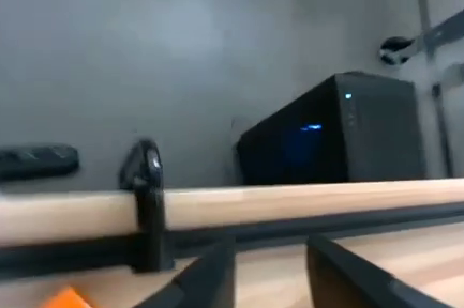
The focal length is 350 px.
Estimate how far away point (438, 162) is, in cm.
141.2
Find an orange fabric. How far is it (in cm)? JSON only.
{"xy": [66, 306], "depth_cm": 18.1}
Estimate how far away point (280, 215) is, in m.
0.24
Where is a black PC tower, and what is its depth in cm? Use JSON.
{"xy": [341, 136], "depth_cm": 68.2}
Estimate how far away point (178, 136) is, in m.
1.02
